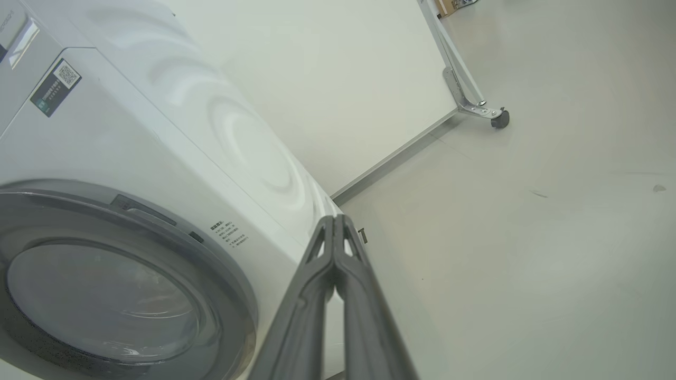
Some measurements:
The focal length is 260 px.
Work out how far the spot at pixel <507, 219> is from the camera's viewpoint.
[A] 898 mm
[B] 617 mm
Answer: [B] 617 mm
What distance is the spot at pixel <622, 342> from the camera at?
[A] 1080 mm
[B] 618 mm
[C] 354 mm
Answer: [C] 354 mm
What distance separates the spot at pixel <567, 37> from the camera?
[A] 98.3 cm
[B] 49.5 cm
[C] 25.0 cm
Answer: [A] 98.3 cm
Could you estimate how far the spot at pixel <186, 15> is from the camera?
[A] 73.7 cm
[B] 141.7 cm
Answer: [A] 73.7 cm
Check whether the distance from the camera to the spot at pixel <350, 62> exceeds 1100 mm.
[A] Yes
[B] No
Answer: [B] No
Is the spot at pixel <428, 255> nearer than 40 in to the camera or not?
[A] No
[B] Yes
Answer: [B] Yes
